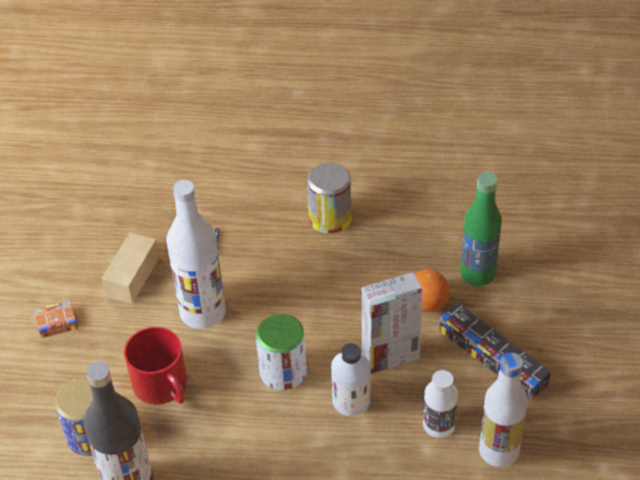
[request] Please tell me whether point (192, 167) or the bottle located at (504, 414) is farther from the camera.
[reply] point (192, 167)
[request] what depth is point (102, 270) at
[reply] 2.24 m
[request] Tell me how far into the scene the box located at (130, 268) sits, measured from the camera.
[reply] 2.17 m
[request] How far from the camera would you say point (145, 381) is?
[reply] 2.01 m
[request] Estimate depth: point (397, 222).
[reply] 2.29 m
